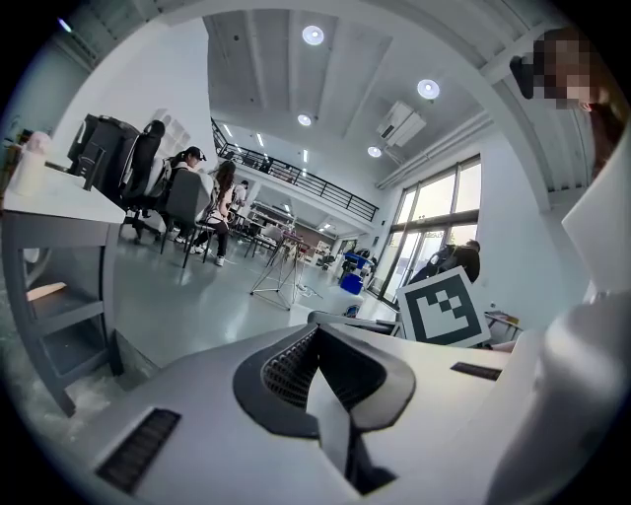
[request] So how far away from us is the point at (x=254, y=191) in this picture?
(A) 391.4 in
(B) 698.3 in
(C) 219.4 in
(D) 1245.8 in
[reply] C
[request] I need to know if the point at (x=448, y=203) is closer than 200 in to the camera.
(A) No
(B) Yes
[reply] B
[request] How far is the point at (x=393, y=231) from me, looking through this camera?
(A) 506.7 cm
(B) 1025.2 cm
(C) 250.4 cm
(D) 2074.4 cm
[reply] A
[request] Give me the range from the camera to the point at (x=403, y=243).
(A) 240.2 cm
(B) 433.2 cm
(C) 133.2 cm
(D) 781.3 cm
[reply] B
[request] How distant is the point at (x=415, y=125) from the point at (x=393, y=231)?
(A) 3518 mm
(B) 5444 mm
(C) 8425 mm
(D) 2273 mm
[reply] A
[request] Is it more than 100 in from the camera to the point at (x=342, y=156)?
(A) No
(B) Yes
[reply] B
